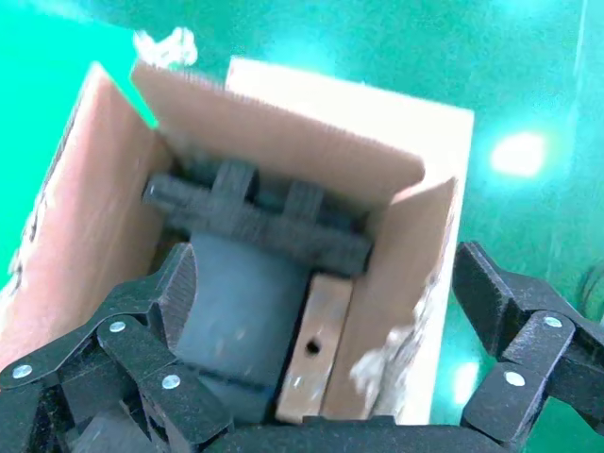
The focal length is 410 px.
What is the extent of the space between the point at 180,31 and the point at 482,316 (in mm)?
452

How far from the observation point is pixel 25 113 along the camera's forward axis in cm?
44.2

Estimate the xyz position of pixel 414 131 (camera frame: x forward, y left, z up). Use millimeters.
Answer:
(461, -126, 106)

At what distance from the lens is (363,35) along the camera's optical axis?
0.468 metres

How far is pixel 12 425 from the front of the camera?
0.073 metres

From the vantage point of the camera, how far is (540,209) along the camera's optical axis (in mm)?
476

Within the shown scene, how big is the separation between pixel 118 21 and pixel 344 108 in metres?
0.267

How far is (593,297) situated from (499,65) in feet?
0.957

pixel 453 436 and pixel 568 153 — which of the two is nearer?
pixel 453 436

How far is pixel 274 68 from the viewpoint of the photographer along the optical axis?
1.480ft

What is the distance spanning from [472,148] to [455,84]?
76 millimetres

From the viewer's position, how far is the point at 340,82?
1.496 feet

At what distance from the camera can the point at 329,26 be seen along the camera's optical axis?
466 millimetres

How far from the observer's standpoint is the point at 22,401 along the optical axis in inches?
3.07

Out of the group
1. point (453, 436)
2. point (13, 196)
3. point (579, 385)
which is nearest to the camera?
point (453, 436)

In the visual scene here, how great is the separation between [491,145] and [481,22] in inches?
5.69

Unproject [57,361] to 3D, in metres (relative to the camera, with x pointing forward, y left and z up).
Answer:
(0.089, 0.054, -0.030)

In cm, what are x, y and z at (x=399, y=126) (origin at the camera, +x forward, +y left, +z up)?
(46.0, -10.9, 11.1)

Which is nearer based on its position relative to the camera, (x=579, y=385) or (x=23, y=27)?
(x=579, y=385)

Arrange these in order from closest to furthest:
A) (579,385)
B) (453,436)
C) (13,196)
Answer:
(453,436) → (579,385) → (13,196)

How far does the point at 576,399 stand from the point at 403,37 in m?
0.455

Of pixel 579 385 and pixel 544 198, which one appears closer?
pixel 579 385

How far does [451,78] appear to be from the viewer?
472 millimetres
